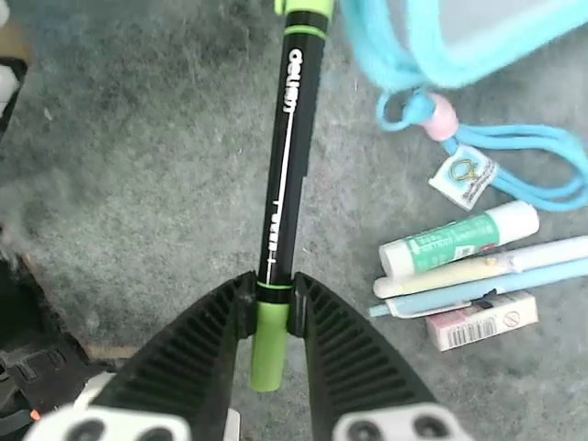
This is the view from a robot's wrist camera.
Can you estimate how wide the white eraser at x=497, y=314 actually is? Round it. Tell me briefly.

Looks like 2 cm.

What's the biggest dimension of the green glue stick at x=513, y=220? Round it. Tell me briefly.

It's about 9 cm long.

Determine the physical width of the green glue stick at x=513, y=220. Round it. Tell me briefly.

roughly 2 cm

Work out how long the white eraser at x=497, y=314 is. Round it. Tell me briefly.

around 6 cm

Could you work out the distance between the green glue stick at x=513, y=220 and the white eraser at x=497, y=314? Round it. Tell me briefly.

Looks like 6 cm.

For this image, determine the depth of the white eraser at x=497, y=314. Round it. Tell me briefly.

It's 24 cm away.

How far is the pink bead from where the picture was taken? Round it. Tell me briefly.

The depth is 22 cm.

